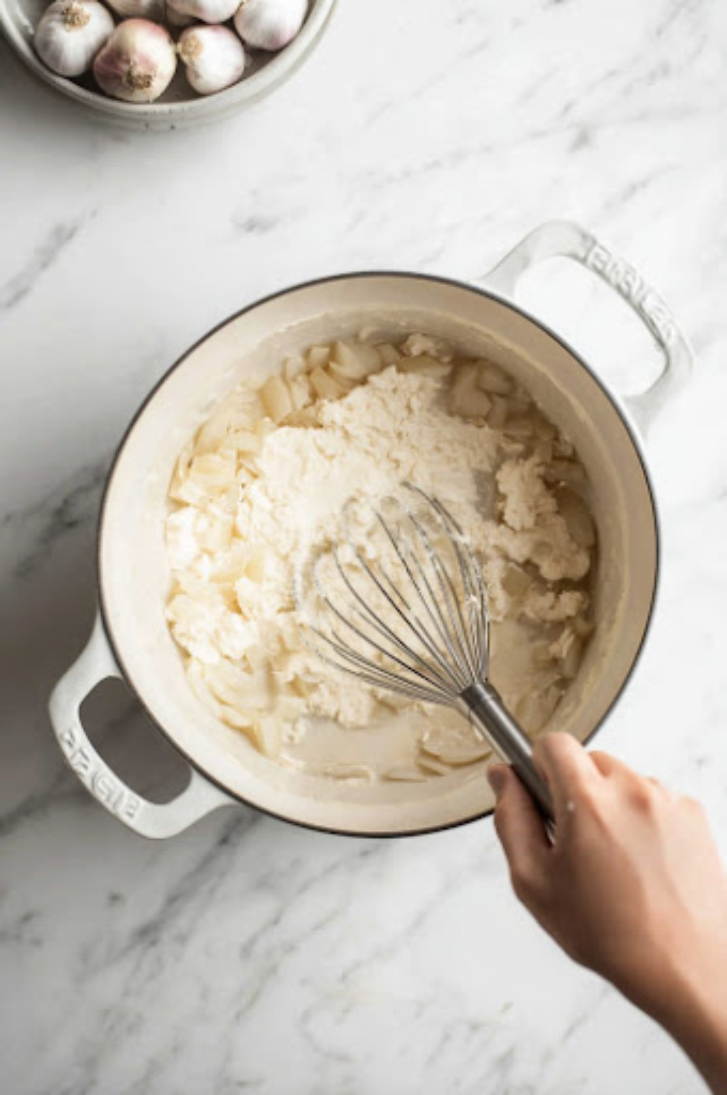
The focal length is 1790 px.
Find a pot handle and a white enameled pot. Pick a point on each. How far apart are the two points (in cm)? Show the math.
Pot handle: pixel (101, 773), depth ≈ 80.6 cm
White enameled pot: pixel (257, 356), depth ≈ 87.1 cm
Offset in the image plane ≈ 20.6 cm
Depth offset = 87.1 − 80.6 = 6.5 cm
Total distance = √(offset in the image plane² + depth offset²) = √(20.6² + 6.5²) = 21.6 cm
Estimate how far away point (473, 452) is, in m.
0.885
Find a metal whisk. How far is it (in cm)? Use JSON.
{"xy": [415, 621], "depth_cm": 88.3}
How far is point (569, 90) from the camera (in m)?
0.900
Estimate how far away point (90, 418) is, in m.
0.888
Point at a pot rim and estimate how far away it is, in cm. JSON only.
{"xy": [259, 304], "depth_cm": 79.4}
